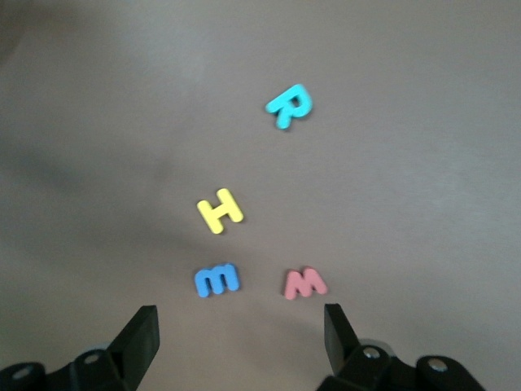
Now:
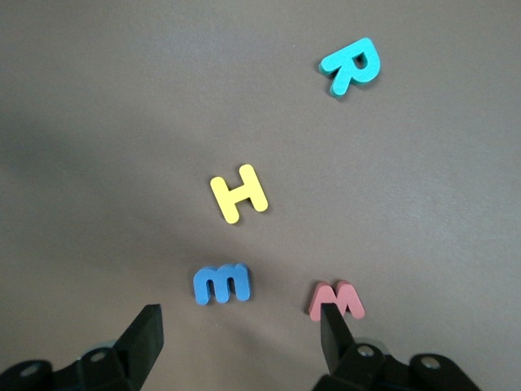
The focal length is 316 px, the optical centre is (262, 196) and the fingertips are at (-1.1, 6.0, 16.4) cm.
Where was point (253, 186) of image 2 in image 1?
[230, 204]
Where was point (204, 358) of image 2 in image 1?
[210, 339]
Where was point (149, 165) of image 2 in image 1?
[146, 193]
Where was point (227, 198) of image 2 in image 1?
[211, 215]
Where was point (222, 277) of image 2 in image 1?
[216, 274]
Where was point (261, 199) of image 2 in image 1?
[237, 213]
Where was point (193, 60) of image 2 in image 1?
[170, 111]
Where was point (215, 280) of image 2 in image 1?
[211, 277]
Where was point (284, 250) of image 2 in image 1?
[260, 249]
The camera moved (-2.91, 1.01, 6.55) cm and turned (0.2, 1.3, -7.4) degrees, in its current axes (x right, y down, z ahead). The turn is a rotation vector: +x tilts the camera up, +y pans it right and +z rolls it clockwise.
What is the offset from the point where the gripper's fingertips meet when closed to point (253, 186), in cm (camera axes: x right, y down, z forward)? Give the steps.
Match in image 1: (230, 204)
Lens distortion: small
Without the rotation = (230, 204) rotated by (-0.2, -1.3, 7.4) degrees = (222, 200)
Shift in x = 222 - 253 = -31 px
Pixels from centre = 222 - 262 = -40 px
Depth = (focal length · move right - pixels from centre · move ahead) / shift = (316 · (-2.91) - (-40) · 6.55) / (-31) = (-919.56 - (-262)) / (-31) = -657.56 / (-31) = 21.2 cm
Right of the camera = (x - centre x) · depth / focal length = (253 - 262) · 21.2 / 316 = -0.6 cm
Down from the camera = (y - centre y) · depth / focal length = (186 - 196) · 21.2 / 316 = -0.7 cm
From the fingertips = (right, down, depth) - fingertips = (-0.6, -0.7, 21.2) - (-1.1, 6.0, 16.4) = (0.5, -6.7, 4.8) cm
Is that point where the fingertips would close? no
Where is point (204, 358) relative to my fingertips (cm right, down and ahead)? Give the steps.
Match in image 1: (210, 339)
Lens distortion: small
Without the rotation = (210, 339) rotated by (-0.2, -1.3, 7.4) degrees = (184, 333)
Shift in y = 333 - 358 = -25 px
Pixels from centre = 333 - 196 = 137 px
Depth = (focal length · move down - pixels from centre · move ahead) / shift = (316 · 1.01 - 137 · 6.55) / (-25) = (319.16 - 897.35) / (-25) = -578.19 / (-25) = 23.1 cm
Right of the camera = (x - centre x) · depth / focal length = (204 - 262) · 23.1 / 316 = -4.2 cm
Down from the camera = (y - centre y) · depth / focal length = (358 - 196) · 23.1 / 316 = 11.8 cm
From the fingertips = (right, down, depth) - fingertips = (-4.2, 11.8, 23.1) - (-1.1, 6.0, 16.4) = (-3.1, 5.8, 6.7) cm
Is that point where the fingertips would close? no
